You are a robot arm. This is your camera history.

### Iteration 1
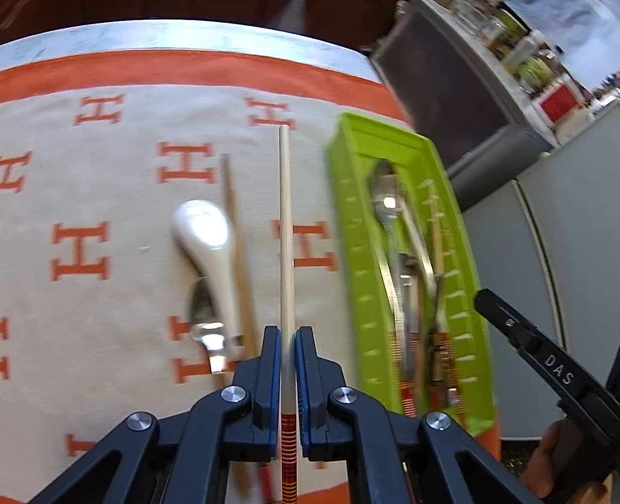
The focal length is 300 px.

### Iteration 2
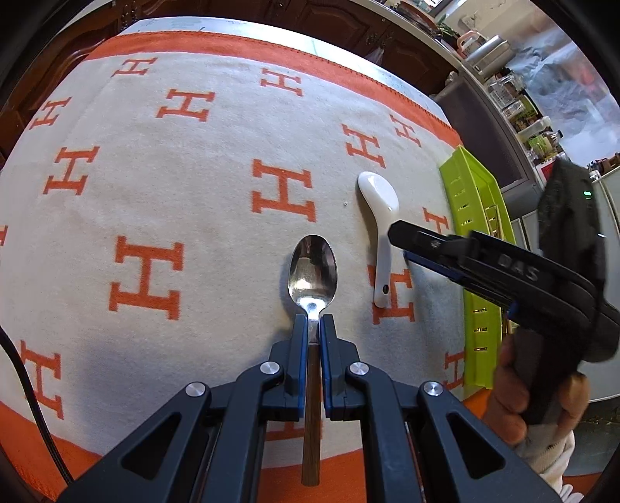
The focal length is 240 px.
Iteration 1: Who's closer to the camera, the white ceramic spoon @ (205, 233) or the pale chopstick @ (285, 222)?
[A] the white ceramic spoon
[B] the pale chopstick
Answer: [B]

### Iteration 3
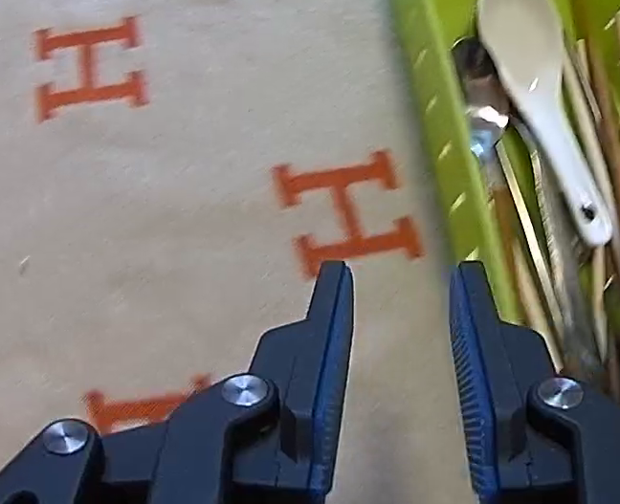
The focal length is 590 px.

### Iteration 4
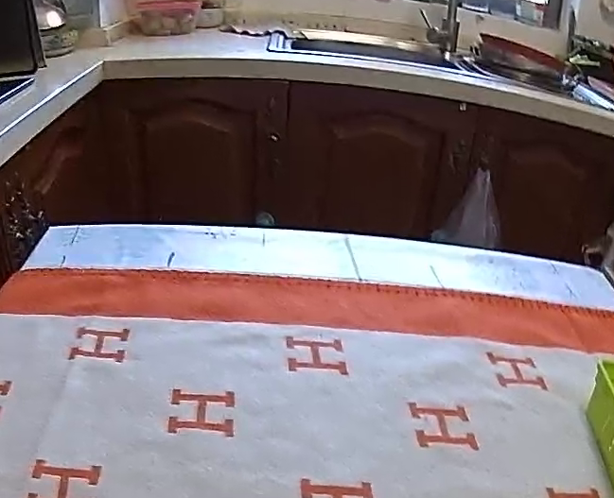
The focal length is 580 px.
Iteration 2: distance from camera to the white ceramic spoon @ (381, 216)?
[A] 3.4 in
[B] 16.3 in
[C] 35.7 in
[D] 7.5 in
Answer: [D]
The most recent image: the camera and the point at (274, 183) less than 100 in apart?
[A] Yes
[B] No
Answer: [A]
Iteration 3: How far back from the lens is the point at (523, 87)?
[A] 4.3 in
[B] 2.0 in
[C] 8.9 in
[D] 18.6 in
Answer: [C]
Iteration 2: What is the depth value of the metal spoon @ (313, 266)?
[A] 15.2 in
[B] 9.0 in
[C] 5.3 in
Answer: [C]
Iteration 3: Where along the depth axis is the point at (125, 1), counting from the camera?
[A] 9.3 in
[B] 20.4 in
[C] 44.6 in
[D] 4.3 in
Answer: [A]
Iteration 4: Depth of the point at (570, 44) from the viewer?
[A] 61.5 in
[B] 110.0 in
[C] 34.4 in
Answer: [A]
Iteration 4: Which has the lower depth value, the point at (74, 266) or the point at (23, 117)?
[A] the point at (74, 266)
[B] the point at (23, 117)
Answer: [A]
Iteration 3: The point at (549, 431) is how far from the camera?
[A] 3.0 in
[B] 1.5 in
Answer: [A]
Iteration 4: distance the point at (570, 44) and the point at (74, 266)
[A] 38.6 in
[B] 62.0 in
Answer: [B]
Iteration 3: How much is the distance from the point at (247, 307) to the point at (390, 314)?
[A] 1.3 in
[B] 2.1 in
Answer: [B]
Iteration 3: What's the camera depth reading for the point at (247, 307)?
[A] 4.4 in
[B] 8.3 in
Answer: [B]
